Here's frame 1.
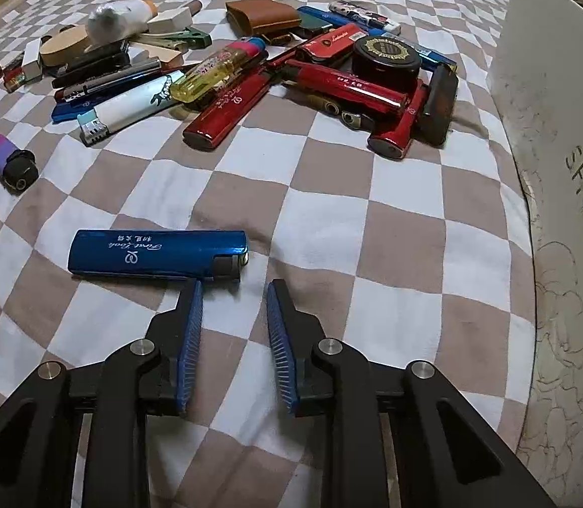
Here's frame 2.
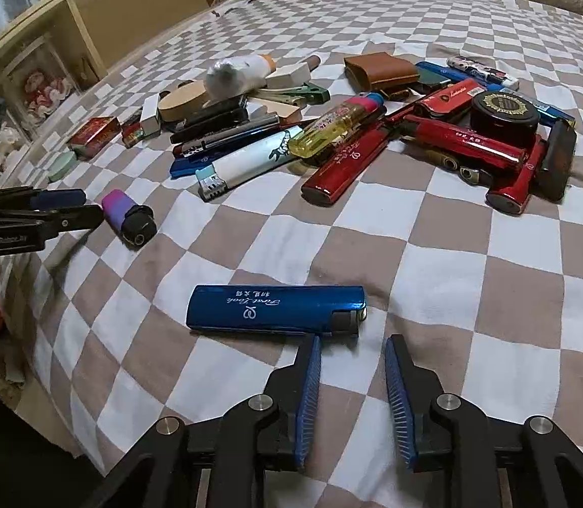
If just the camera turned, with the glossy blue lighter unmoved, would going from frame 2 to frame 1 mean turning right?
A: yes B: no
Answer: A
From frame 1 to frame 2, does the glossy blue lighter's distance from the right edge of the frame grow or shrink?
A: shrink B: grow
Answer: A
